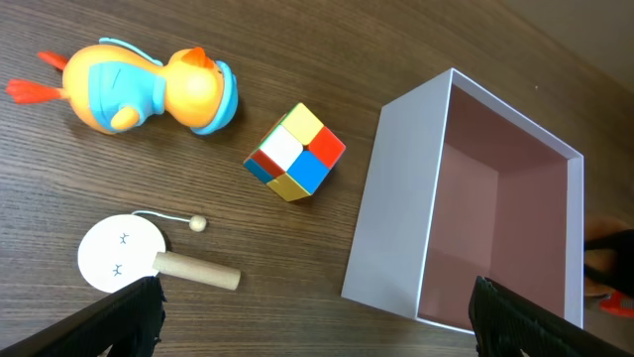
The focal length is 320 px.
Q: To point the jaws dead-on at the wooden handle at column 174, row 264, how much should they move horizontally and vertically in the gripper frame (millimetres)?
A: 95 millimetres left, then 74 millimetres down
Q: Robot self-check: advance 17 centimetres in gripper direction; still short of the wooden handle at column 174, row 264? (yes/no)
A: no
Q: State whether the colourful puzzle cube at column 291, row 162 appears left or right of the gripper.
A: left
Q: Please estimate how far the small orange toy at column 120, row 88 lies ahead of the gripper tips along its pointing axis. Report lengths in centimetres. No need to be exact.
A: 12 centimetres
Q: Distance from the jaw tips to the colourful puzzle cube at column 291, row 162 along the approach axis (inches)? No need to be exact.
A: 5 inches
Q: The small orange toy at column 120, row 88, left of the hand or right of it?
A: left
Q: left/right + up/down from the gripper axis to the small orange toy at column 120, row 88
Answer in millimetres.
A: 115 millimetres left, then 38 millimetres up
